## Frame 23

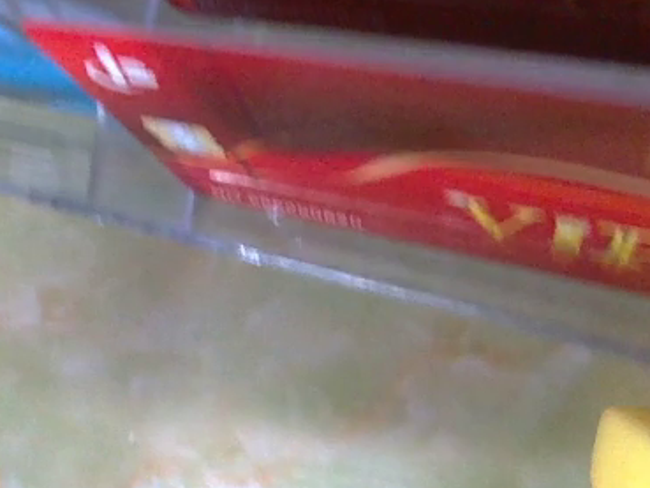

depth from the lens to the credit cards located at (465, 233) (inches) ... 4.0
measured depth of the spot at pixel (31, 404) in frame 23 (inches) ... 5.6
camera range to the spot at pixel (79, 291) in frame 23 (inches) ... 5.4
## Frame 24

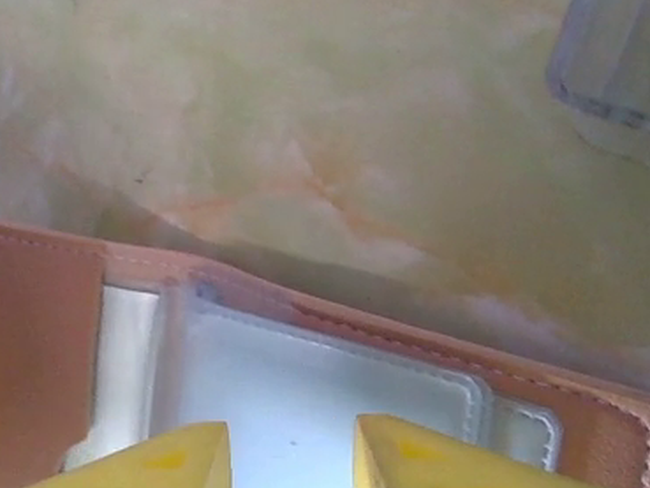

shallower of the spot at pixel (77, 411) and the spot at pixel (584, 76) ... spot at pixel (584, 76)
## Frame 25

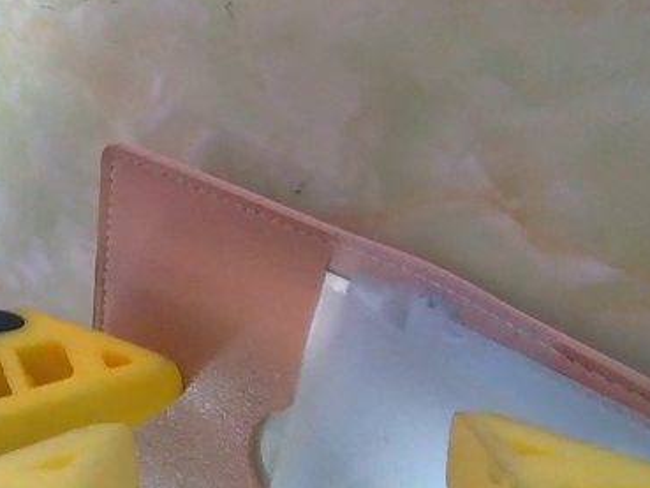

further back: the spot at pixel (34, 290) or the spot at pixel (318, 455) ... spot at pixel (34, 290)
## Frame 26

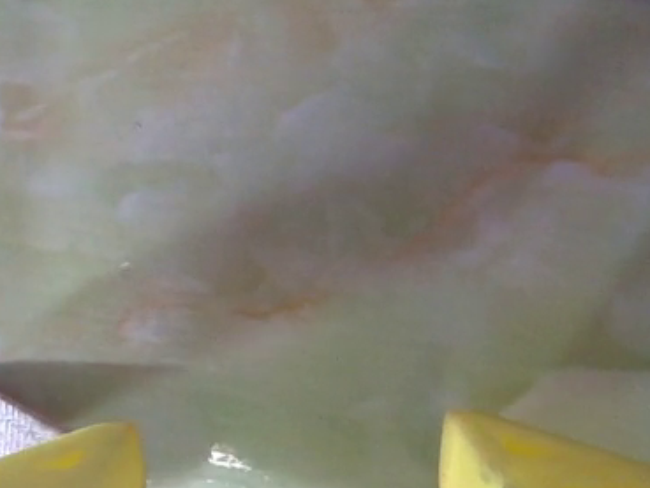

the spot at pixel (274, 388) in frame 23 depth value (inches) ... 4.9
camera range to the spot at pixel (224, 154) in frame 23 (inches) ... 3.8
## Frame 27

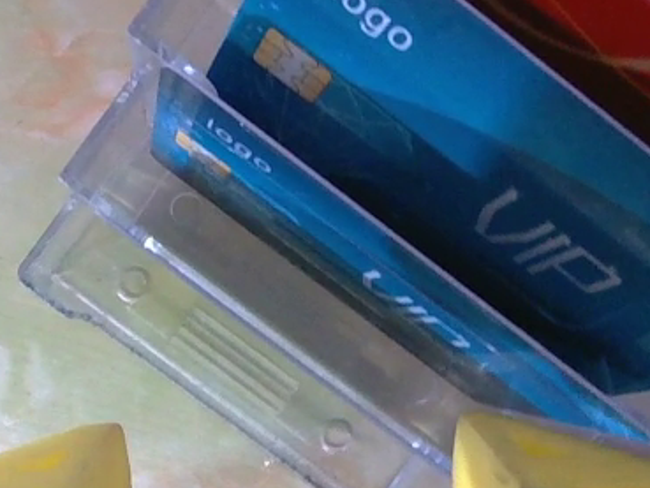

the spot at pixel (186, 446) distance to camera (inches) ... 6.7
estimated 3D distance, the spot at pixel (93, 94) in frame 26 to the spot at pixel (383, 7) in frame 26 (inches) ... 1.8
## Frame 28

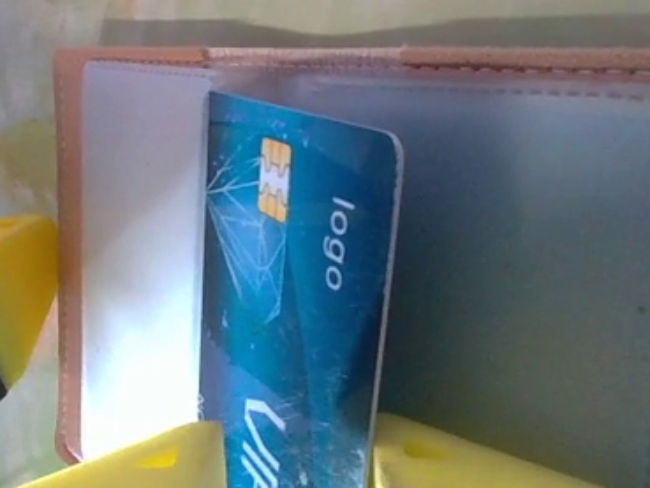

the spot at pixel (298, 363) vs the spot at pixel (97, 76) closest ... spot at pixel (298, 363)
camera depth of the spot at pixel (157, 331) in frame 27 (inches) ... 6.5
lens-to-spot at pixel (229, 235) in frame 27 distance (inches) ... 6.5
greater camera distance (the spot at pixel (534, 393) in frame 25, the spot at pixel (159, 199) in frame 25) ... spot at pixel (159, 199) in frame 25
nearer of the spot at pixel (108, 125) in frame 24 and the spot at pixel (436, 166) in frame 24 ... spot at pixel (436, 166) in frame 24
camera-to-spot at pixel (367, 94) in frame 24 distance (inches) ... 4.4
